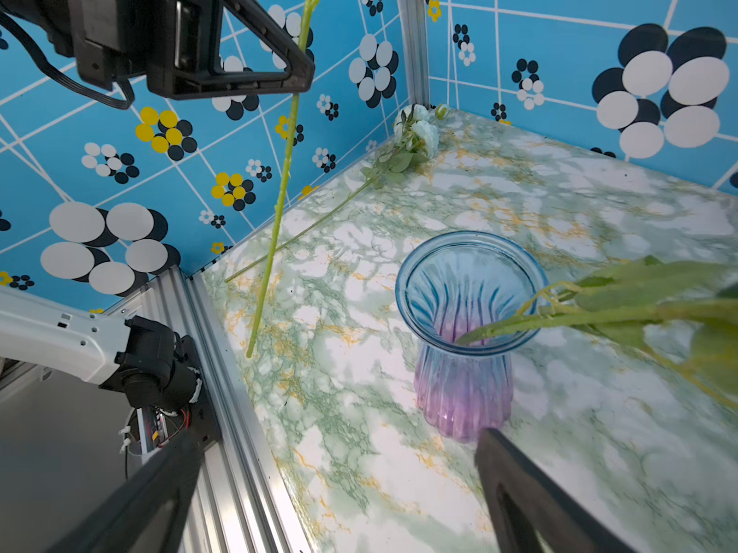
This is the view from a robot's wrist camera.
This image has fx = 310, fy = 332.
<question>Do you need to move left to be aligned with the vase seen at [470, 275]? Yes or no?</question>
<answer>no</answer>
<question>Tell me how much farther the gripper must advance to line up with the vase. Measure in m. Tell me briefly.</question>
<answer>About 0.164m, forward only.</answer>
